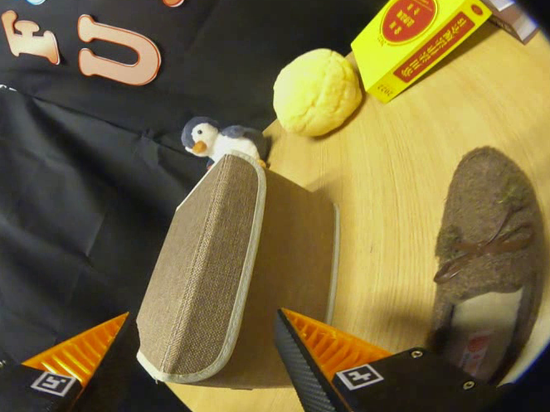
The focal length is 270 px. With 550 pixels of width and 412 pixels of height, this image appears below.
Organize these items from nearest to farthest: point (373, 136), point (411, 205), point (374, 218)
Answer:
point (411, 205) < point (374, 218) < point (373, 136)

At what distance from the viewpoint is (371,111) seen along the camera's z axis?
1.254ft

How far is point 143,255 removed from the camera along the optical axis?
91.7 centimetres

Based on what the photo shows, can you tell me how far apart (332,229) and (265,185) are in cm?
11.2

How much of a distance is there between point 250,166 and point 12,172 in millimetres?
1130

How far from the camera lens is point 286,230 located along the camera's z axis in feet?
0.91

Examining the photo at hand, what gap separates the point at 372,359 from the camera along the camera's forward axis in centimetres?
9.0

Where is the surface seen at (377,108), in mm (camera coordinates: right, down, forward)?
(164, -165, 373)

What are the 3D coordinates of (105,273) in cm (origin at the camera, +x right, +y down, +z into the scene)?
(-59.1, 28.6, 81.3)

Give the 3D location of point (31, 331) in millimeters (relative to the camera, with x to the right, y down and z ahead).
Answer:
(-796, 524, 557)

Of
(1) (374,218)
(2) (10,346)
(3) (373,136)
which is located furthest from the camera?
(2) (10,346)

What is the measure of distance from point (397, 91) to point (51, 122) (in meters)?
1.34

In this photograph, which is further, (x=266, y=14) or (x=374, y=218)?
(x=266, y=14)

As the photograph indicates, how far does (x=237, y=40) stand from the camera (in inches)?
22.64

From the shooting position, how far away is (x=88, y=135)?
942 mm

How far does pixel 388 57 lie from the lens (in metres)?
0.30

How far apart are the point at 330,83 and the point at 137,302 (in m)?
0.96

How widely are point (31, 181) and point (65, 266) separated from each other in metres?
0.44

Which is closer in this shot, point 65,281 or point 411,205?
point 411,205

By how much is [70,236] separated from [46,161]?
411 mm

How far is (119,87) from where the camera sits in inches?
31.19

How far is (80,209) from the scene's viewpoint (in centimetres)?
84.7
